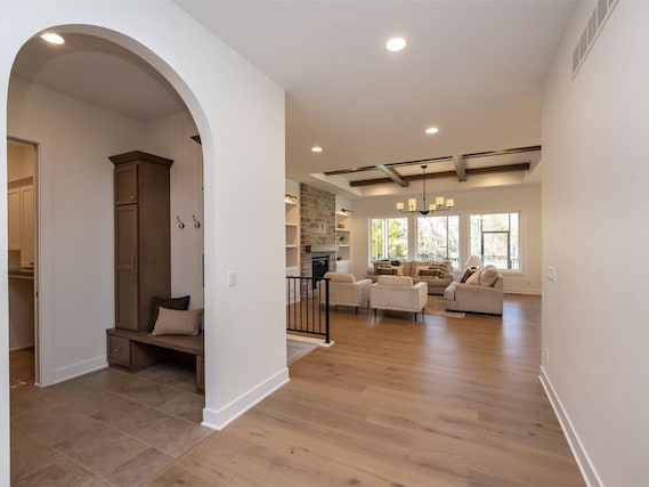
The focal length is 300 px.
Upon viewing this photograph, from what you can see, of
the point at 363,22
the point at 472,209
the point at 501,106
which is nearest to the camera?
the point at 363,22

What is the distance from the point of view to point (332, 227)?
8.58 metres

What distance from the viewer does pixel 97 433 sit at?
7.17 ft

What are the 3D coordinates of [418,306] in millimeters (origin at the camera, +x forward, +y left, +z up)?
(5072, -1623, -1077)

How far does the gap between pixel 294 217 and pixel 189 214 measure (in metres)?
3.71

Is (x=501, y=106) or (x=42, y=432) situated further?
(x=501, y=106)

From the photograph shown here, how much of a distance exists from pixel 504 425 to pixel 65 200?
440cm

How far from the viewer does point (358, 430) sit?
2.12 metres

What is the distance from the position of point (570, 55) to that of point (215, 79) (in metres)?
2.48

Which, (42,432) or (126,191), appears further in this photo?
(126,191)

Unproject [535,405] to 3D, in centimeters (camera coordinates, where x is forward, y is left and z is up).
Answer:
(235, -172, -132)

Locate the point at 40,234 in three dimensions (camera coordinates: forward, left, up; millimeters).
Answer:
(2976, 2675, 87)

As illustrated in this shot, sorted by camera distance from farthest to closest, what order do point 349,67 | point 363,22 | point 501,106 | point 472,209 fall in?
point 472,209 → point 501,106 → point 349,67 → point 363,22

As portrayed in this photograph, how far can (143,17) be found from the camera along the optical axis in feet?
5.90

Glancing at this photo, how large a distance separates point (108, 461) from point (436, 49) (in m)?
3.61

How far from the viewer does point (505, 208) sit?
779cm

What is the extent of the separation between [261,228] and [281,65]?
1392 mm

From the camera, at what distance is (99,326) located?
11.0ft

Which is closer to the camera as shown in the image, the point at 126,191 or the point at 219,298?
the point at 219,298

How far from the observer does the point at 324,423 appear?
2.22m

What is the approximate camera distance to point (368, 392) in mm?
2655

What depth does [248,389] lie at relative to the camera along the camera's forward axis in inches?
96.9

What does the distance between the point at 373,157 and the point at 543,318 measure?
359 centimetres
